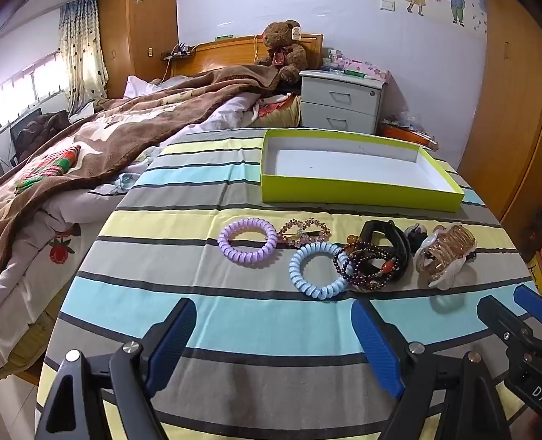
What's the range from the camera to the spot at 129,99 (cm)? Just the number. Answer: 136.7
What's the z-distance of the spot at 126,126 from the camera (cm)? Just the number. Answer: 64.5
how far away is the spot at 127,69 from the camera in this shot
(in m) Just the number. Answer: 1.433
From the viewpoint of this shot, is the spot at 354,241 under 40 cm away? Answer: yes
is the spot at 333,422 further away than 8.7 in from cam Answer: no
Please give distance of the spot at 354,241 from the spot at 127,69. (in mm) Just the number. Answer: 2350
